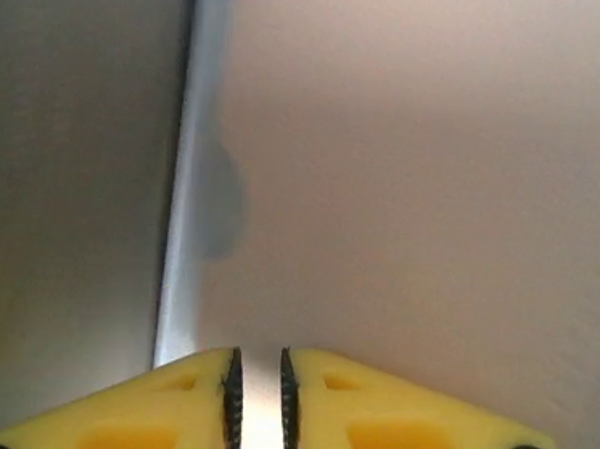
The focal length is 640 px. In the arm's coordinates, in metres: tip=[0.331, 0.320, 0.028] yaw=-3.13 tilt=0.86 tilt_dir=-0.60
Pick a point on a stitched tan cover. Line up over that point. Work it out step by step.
Stitched tan cover: pixel (472, 49)
Spot straight below the gripper: (326, 354)
Error right in the picture ≈ 0.026 m
Error up in the picture ≈ 0.048 m
Picture right, in the arm's axes = (cos(yaw), sin(yaw)) = (cos(-3.13), sin(-3.13)) = (-1.000, -0.012)
Picture up, in the arm's axes = (-sin(yaw), cos(yaw)) = (0.012, -1.000)
Move = error right × picture right + error up × picture up = 0.026 × (-1.000, -0.012) + 0.048 × (0.012, -1.000) = (-0.025, -0.048) m
Goal = tip + move = (0.331, 0.320) + (-0.025, -0.048) = (0.306, 0.272) m
Length of the move = √((-0.025)² + (-0.048)²) = 0.054 m
Lined up before the move (within 0.02 m)? 0.054 ≥ 0.02, so no
